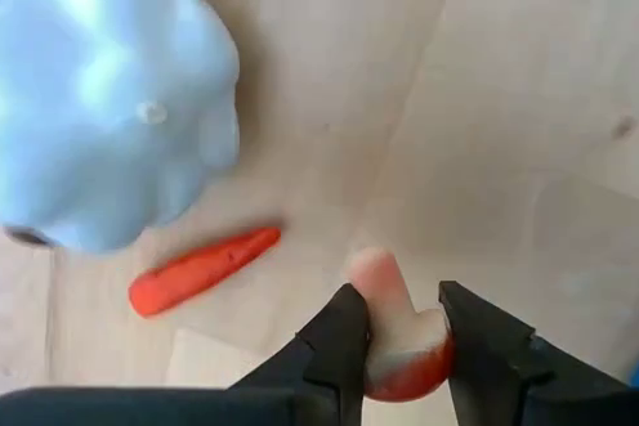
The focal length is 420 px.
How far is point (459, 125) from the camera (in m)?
0.11
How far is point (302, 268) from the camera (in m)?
0.13
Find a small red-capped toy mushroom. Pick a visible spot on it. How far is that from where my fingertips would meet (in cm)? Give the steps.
Where the fingertips would meet: pixel (405, 308), depth ≈ 11.0 cm
Small red-capped toy mushroom: pixel (412, 346), depth ≈ 8.7 cm
Ahead = object depth − fingertip depth = 8.7 − 11.0 = -2.3 cm
Right of the fingertips ≈ 0.0 cm
Down from the fingertips ≈ 0.4 cm
Total distance = √(ahead² + right² + down²) = √((-2.3)² + 0.0² + 0.4²) = 2.3 cm
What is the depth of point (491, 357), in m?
0.07
